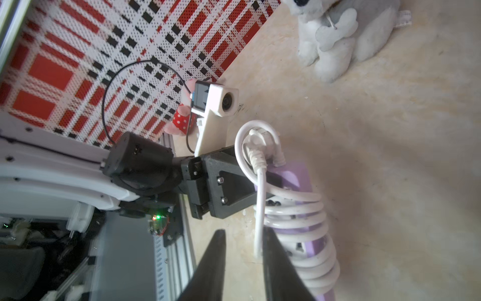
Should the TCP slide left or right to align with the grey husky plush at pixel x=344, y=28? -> That's right.
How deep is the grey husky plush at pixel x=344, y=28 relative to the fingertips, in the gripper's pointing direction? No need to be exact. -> Looks like 22 cm.
